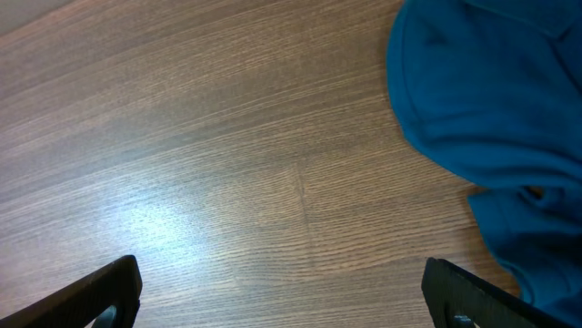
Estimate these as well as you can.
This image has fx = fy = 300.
Operator: Compare the depth of the spot at (105, 274) and the spot at (447, 178); which is closer to the camera?
Robot: the spot at (105, 274)
Operator: Which is closest to the camera between the spot at (550, 38) and the spot at (146, 200)?
Robot: the spot at (550, 38)
Operator: What's the distance to the spot at (402, 179) from the camera position? Round it.
Robot: 25 cm
Operator: Find the depth of the spot at (339, 172). Round it.
Robot: 26 cm
Operator: Say how far the spot at (550, 38) is from the spot at (339, 172). Round it.
Robot: 19 cm
Operator: Could you work out the distance between the spot at (397, 202) and the spot at (402, 179)? Round it.
Robot: 2 cm
Operator: The spot at (397, 202) is how far from the camera? Round it.
Robot: 25 cm
